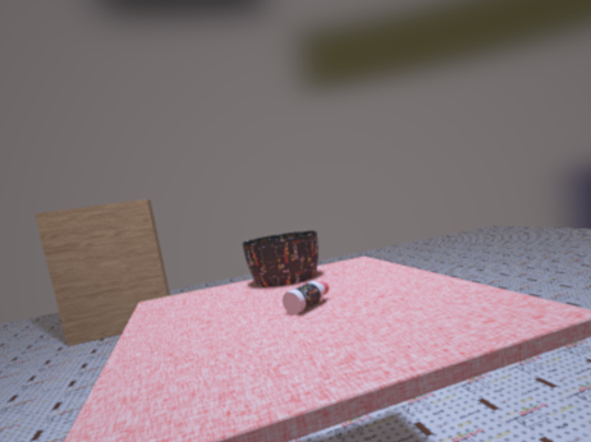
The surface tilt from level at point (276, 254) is 85°.
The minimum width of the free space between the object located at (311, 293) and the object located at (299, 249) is 194 millimeters.
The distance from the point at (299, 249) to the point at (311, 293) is 278 millimeters.
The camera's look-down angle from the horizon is 3°.
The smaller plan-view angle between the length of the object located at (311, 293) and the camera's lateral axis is 51°.
